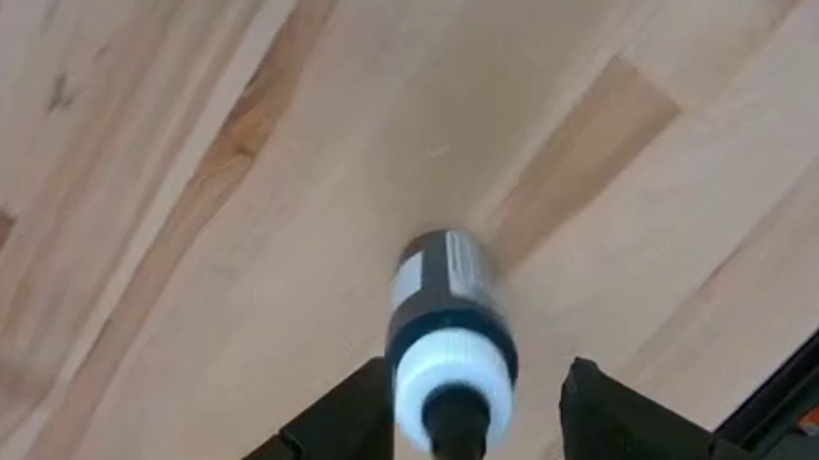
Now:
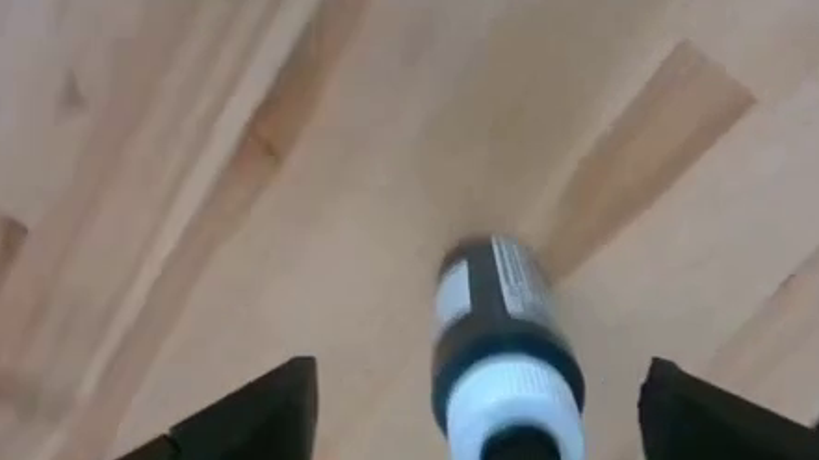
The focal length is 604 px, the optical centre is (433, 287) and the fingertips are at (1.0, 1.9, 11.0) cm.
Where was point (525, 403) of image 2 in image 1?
[462, 368]
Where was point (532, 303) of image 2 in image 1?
[475, 287]
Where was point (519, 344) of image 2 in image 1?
[461, 320]
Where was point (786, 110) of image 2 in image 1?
[707, 118]
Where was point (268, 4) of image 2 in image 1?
[247, 8]
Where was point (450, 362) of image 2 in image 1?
[400, 332]
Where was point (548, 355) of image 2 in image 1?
[487, 331]
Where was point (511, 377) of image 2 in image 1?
[453, 346]
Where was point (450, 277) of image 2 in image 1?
[406, 263]
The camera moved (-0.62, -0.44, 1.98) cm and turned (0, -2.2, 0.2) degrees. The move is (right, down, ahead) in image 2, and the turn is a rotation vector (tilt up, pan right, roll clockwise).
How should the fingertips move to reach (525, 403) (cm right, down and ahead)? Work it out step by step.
Match in image 1: (462, 368)
Lens distortion: small
With the camera's turn undone = (462, 368) rotated by (0, 2.2, -0.2) degrees = (486, 368)
Disparity in x = 486 - 525 = -39 px
Pixels from centre = 486 - 433 = 53 px
Depth = (focal length * move right - pixels from centre * move ahead) / disparity = (604 * (-0.62) - 53 * 1.98) / (-39) = (-374.48 - 104.94) / (-39) = -479.42 / (-39) = 12.3 cm
Right of the camera = (x - centre x) * depth / focal length = (525 - 433) * 12.3 / 604 = 1.9 cm
Down from the camera = (y - centre y) * depth / focal length = (403 - 287) * 12.3 / 604 = 2.4 cm
Offset = (right, down, depth) - fingertips = (1.9, 2.4, 12.3) - (1.0, 1.9, 11.0) = (0.9, 0.5, 1.3) cm
Between the fingers? maybe
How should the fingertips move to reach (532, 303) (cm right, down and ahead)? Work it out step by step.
Match in image 1: (475, 287)
Lens distortion: small
With the camera's turn undone = (475, 287) rotated by (0, 2.2, -0.2) degrees = (498, 287)
Disparity in x = 498 - 532 = -34 px
Pixels from centre = 498 - 433 = 65 px
Depth = (focal length * move right - pixels from centre * move ahead) / disparity = (604 * (-0.62) - 65 * 1.98) / (-34) = (-374.48 - 128.7) / (-34) = -503.18 / (-34) = 14.8 cm
Right of the camera = (x - centre x) * depth / focal length = (532 - 433) * 14.8 / 604 = 2.4 cm
Down from the camera = (y - centre y) * depth / focal length = (303 - 287) * 14.8 / 604 = 0.4 cm
Offset = (right, down, depth) - fingertips = (2.4, 0.4, 14.8) - (1.0, 1.9, 11.0) = (1.4, -1.5, 3.8) cm
Between the fingers? no
